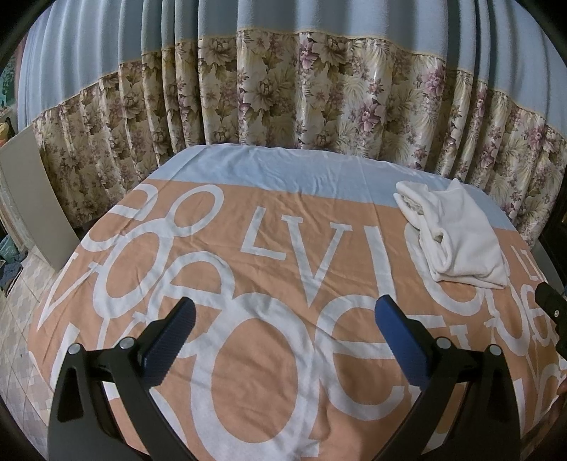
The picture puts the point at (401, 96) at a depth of 60.5 cm.
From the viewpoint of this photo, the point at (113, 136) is 81.8 cm away.
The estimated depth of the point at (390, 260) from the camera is 28.8 cm.
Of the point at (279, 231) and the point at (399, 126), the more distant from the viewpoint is the point at (399, 126).
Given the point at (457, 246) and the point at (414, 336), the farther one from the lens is the point at (457, 246).
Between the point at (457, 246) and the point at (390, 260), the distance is 11.3 cm.
